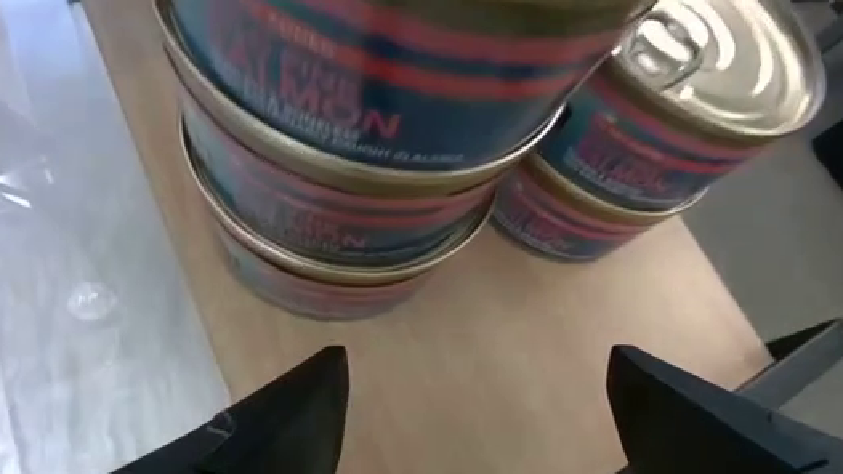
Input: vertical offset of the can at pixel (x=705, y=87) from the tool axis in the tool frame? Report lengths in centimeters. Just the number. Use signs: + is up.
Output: 5.7
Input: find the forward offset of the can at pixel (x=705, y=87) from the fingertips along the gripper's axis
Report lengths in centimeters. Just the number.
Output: 4.6
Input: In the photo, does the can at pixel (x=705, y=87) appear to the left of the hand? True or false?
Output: false
